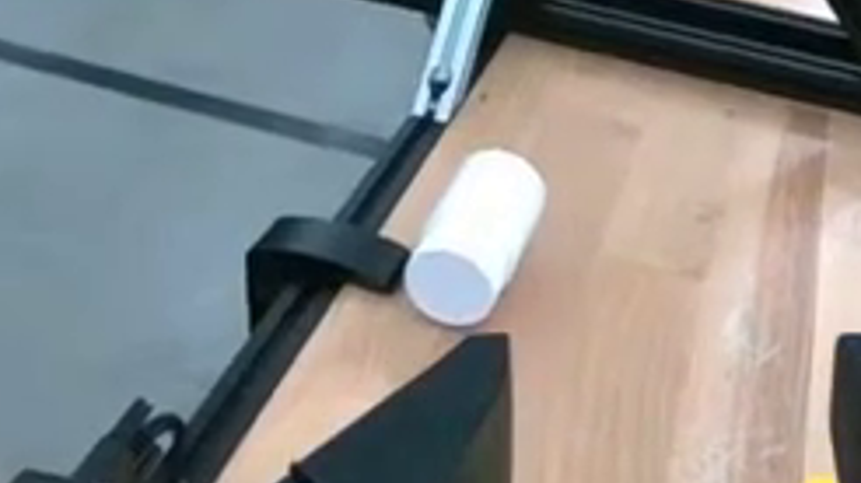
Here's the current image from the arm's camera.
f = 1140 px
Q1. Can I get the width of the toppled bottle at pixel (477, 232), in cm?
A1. It measures about 4 centimetres.

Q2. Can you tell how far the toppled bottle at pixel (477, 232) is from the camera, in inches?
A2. About 17 inches from the camera.

